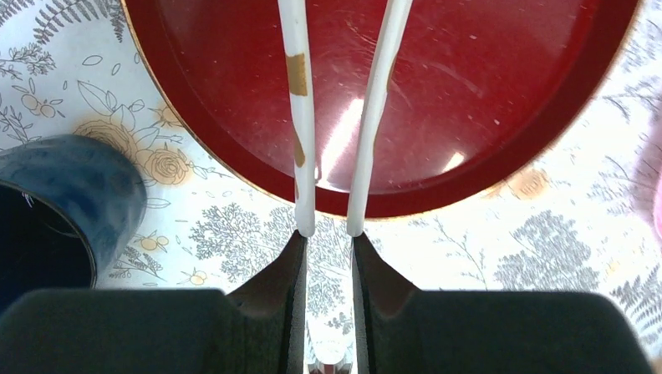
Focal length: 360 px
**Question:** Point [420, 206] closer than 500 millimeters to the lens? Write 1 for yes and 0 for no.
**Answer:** 1

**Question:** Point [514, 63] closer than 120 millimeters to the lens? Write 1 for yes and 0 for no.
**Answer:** 0

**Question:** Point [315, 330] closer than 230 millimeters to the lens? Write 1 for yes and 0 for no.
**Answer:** 0

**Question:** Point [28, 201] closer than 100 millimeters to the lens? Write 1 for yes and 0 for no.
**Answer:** 0

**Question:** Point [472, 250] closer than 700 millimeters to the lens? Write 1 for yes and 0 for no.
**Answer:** 1

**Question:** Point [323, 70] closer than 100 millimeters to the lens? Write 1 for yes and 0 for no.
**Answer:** 0

